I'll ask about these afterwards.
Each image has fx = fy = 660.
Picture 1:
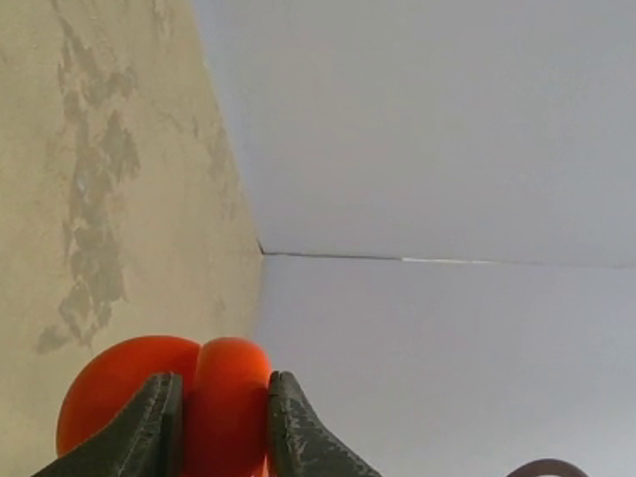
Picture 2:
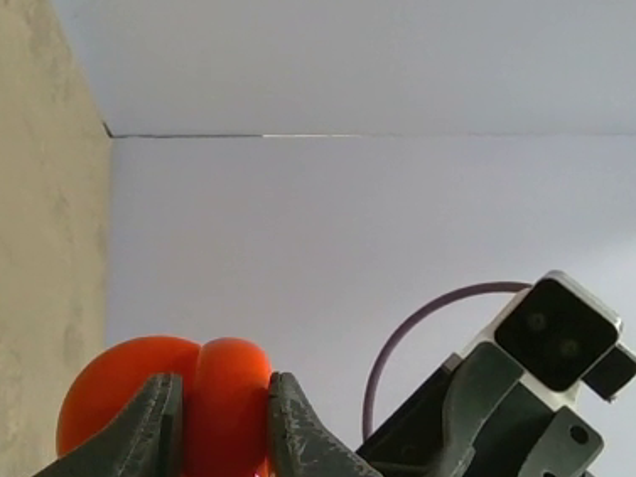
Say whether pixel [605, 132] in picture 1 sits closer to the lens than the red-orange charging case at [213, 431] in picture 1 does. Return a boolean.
false
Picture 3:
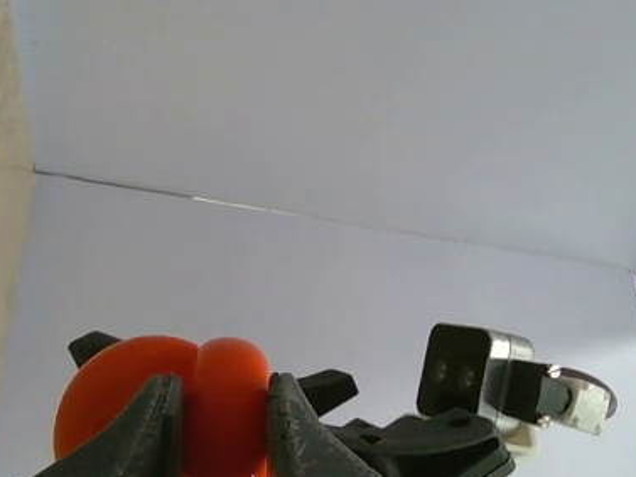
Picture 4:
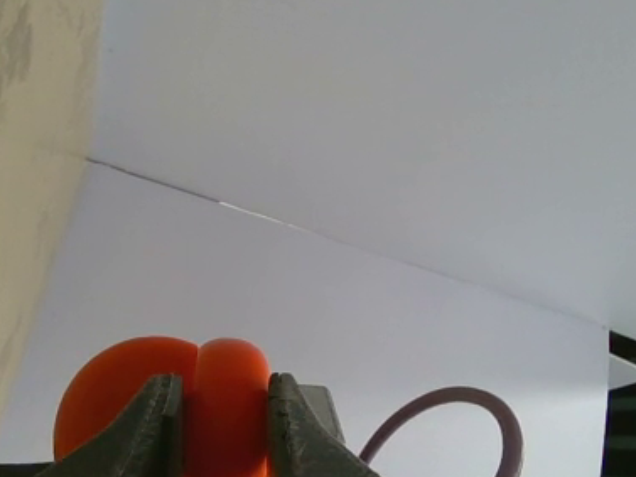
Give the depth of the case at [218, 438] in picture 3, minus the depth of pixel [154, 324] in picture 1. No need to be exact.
-35 centimetres
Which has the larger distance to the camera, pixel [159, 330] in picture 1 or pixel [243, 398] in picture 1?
pixel [159, 330] in picture 1
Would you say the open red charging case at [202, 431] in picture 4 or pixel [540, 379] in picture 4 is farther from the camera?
pixel [540, 379] in picture 4
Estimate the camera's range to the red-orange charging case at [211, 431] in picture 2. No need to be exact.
10 centimetres
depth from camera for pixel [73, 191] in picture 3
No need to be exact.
82 centimetres
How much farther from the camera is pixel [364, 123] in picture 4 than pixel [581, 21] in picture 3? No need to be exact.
20 centimetres
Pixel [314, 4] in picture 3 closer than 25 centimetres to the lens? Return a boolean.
false
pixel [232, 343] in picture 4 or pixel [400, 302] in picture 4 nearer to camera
pixel [232, 343] in picture 4
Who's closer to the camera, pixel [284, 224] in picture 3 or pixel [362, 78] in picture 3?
pixel [362, 78] in picture 3
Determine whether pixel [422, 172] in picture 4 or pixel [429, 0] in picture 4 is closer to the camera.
pixel [429, 0] in picture 4
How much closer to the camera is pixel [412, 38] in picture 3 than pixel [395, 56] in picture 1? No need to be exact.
9 centimetres
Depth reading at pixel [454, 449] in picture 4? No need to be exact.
101 centimetres
